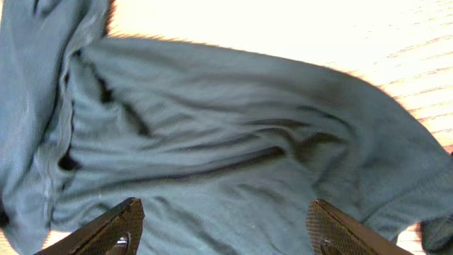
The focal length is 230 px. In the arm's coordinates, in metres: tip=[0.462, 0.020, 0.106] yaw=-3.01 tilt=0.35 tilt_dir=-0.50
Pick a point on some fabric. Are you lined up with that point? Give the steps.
Fabric: pixel (227, 134)
Going straight down, the gripper lands at: (261, 139)
Error right in the picture ~ -0.031 m
Error up in the picture ~ 0.002 m
Picture right, in the arm's axes = (cos(yaw), sin(yaw)) = (cos(-3.01), sin(-3.01)) = (-0.991, -0.131)
Picture up, in the arm's axes = (-sin(yaw), cos(yaw)) = (0.131, -0.991)
Move = error right * picture right + error up * picture up = -0.031 * (-0.991, -0.131) + 0.002 * (0.131, -0.991) = (0.031, 0.002) m
New position = tip + move = (0.462, 0.020) + (0.031, 0.002) = (0.493, 0.022) m
Distance to move = sqrt(0.031**2 + 0.002**2) = 0.031 m
Lined up (within 0.02 m)? 0.031 >= 0.02, so no
